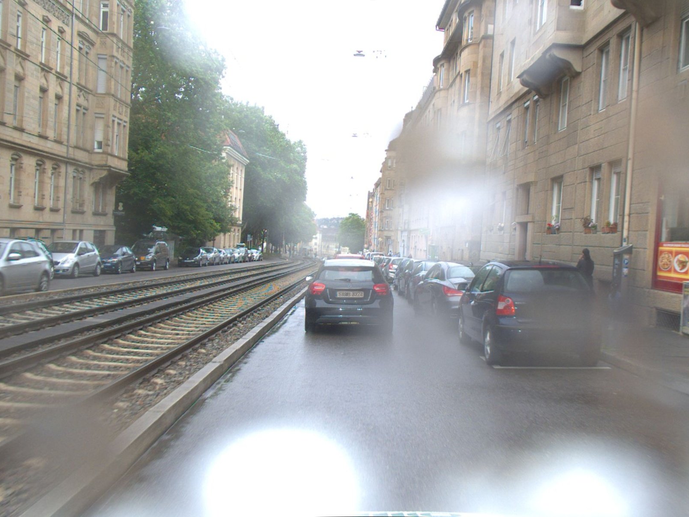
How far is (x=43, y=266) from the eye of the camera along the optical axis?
19.2 metres

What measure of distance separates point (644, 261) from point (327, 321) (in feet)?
25.3

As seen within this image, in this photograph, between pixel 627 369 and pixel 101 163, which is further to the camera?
pixel 101 163

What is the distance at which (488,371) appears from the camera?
952cm

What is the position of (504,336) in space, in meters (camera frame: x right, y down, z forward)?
(2.24, 1.04, 9.67)

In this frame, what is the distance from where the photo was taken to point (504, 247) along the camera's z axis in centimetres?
2983

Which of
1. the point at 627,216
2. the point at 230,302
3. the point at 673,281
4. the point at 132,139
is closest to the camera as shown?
the point at 673,281

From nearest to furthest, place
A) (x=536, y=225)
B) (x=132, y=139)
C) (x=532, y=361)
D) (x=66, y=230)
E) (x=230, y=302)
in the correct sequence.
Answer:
1. (x=532, y=361)
2. (x=230, y=302)
3. (x=536, y=225)
4. (x=66, y=230)
5. (x=132, y=139)

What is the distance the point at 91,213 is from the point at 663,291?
37.5 m

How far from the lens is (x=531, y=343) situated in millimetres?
9549

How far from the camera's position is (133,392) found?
7.38 m

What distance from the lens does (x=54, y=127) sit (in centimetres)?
3826

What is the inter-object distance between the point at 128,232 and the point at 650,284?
5603 cm

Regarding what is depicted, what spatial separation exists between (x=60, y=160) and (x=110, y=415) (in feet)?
118

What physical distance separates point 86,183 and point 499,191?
25.6 metres

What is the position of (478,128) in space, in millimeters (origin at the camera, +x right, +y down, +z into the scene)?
(7394, -6859, 38180)

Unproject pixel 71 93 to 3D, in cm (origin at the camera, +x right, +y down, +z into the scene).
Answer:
(-1556, -898, 4019)

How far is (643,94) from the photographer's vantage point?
639 inches

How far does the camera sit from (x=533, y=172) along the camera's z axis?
25092 millimetres

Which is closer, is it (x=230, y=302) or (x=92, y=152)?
(x=230, y=302)

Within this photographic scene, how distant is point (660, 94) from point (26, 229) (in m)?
30.7

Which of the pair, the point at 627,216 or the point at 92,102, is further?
the point at 92,102

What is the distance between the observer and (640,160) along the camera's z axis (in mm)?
16134
